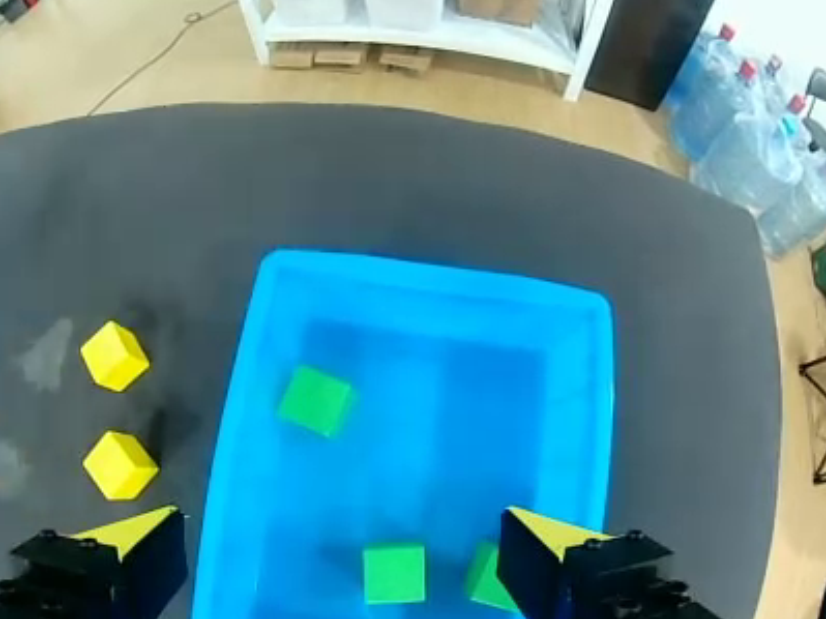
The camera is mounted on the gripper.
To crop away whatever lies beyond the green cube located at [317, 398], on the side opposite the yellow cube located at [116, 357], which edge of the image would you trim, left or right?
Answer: Right
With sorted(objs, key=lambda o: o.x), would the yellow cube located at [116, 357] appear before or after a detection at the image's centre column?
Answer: Before
